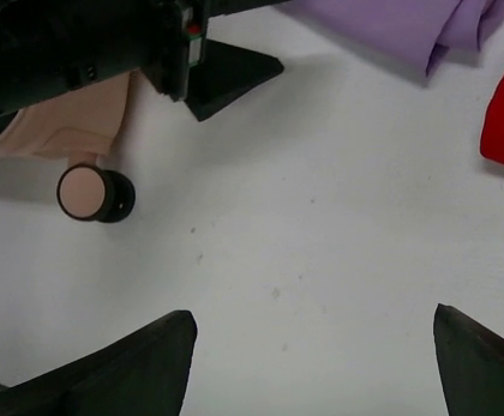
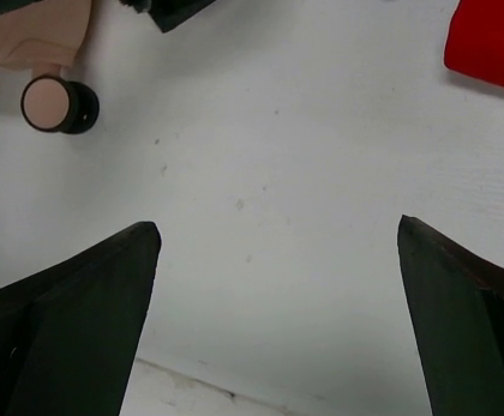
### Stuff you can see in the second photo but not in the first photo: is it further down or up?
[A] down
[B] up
A

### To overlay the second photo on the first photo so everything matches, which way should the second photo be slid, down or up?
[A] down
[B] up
A

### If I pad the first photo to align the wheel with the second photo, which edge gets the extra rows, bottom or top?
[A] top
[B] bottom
B

